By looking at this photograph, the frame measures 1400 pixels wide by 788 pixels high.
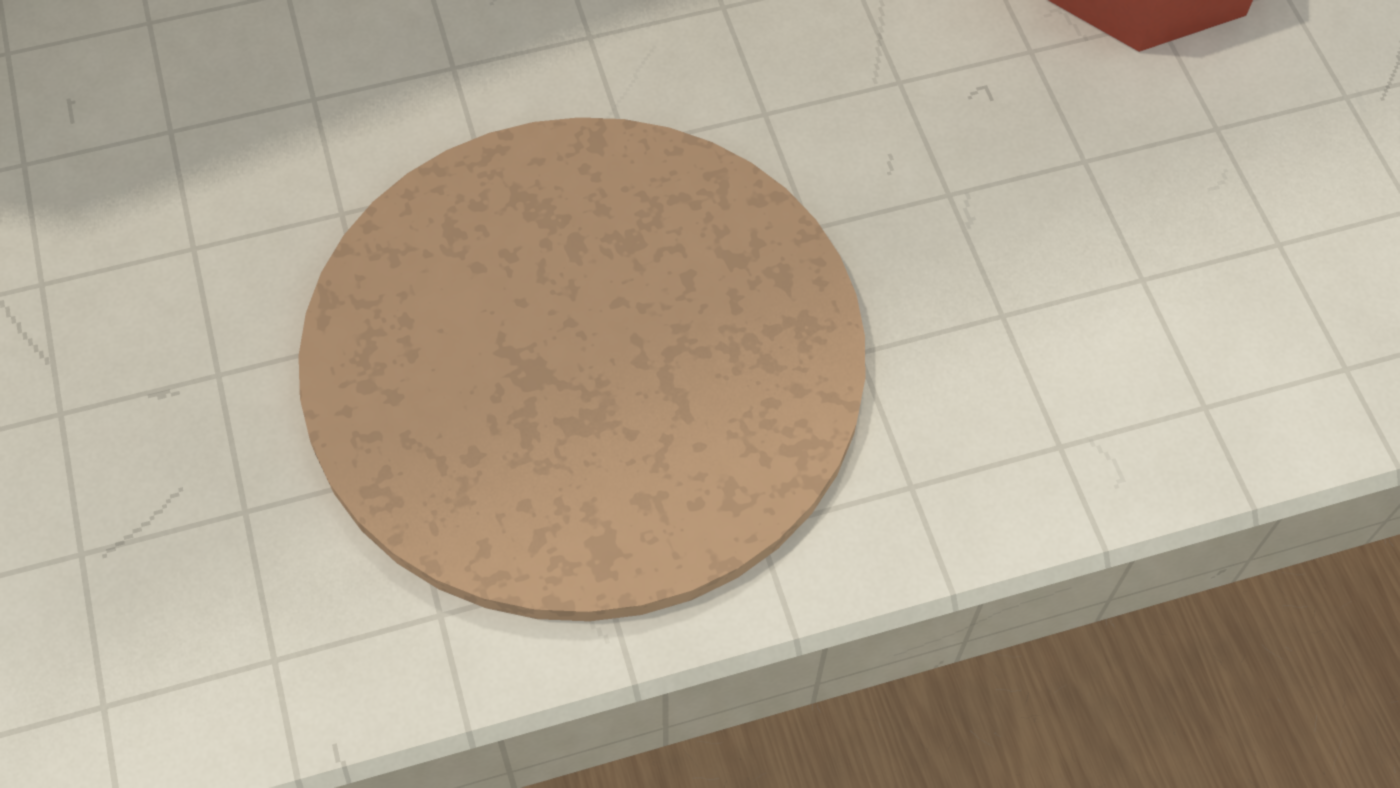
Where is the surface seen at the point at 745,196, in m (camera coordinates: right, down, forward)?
(0.008, -0.033, 0.294)

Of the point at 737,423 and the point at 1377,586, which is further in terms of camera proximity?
the point at 1377,586

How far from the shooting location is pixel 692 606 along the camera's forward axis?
0.264 m

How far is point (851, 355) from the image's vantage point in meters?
0.280

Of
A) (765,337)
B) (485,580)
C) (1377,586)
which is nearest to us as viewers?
(485,580)

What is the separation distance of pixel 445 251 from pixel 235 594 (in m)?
0.065

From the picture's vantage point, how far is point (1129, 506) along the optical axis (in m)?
0.272

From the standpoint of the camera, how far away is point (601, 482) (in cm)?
26.9

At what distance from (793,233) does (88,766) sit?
136mm

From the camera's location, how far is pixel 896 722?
42.76 inches

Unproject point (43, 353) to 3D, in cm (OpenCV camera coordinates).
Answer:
(-10.5, -0.7, 28.2)

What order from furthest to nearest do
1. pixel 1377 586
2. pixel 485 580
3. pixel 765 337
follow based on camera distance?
pixel 1377 586 > pixel 765 337 > pixel 485 580

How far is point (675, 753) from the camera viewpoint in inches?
42.32

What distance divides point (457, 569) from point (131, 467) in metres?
0.055

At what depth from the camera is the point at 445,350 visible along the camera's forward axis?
279 mm

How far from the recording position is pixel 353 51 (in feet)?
1.024

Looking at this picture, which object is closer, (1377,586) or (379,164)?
(379,164)

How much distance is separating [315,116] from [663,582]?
107mm

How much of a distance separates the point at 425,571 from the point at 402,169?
7.6 cm

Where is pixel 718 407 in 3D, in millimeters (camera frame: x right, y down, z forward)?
(3, 2, 275)

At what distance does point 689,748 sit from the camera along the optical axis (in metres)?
1.077

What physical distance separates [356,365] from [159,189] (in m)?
0.052
